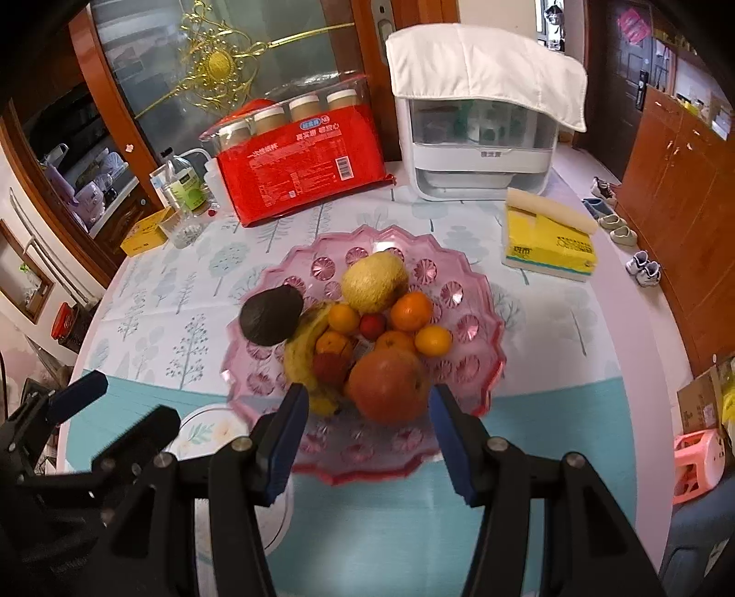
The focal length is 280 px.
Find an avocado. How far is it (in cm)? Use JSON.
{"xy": [269, 316], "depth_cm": 25.9}
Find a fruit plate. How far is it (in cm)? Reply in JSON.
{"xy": [340, 448], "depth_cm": 22.0}
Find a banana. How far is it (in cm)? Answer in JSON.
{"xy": [315, 322], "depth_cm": 30.0}
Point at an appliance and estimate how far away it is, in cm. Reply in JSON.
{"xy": [486, 92], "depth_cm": 24.3}
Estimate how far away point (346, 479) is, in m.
0.18
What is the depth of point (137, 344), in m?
0.39
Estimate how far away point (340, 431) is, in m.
0.24
